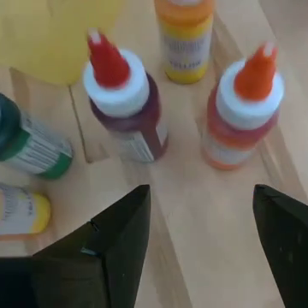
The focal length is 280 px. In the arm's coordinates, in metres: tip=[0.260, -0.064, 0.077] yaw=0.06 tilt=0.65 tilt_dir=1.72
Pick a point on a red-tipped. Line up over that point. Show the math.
Red-tipped: pixel (124, 103)
Where the gripper would land: (205, 215)
Gap right in the picture ≈ -0.035 m
Gap up in the picture ≈ 0.041 m
Picture right, in the arm's axes = (cos(yaw), sin(yaw)) = (cos(0.06), sin(0.06)) = (0.998, 0.060)
Picture up, in the arm's axes = (-sin(yaw), cos(yaw)) = (-0.060, 0.998)
Move = gap right × picture right + gap up × picture up = -0.035 × (0.998, 0.060) + 0.041 × (-0.060, 0.998) = (-0.037, 0.039) m
Target = tip + move = (0.260, -0.064) + (-0.037, 0.039) = (0.223, -0.025) m
Length of the move = √((-0.037)² + 0.039²) = 0.054 m
Lined up already (within 0.02 m)? 0.054 ≥ 0.02, so no
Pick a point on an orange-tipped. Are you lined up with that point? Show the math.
Orange-tipped: pixel (243, 112)
Where the gripper would land: (205, 215)
Gap right in the picture ≈ 0.015 m
Gap up in the picture ≈ 0.035 m
Picture right, in the arm's axes = (cos(yaw), sin(yaw)) = (cos(0.06), sin(0.06)) = (0.998, 0.060)
Picture up, in the arm's axes = (-sin(yaw), cos(yaw)) = (-0.060, 0.998)
Move = gap right × picture right + gap up × picture up = 0.015 × (0.998, 0.060) + 0.035 × (-0.060, 0.998) = (0.013, 0.036) m
Target = tip + move = (0.260, -0.064) + (0.013, 0.036) = (0.273, -0.028) m
Length of the move = √(0.013² + 0.036²) = 0.038 m
Lined up (within 0.02 m)? 0.038 ≥ 0.02, so no
